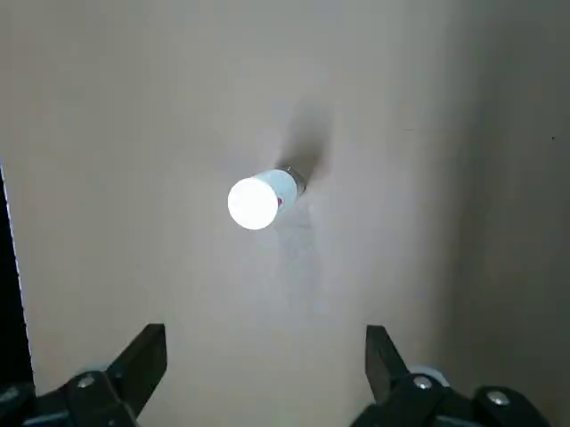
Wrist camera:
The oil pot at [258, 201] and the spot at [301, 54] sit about 26 centimetres from each other.
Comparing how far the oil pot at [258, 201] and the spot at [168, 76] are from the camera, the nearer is the oil pot at [258, 201].
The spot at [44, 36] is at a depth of 60 centimetres.
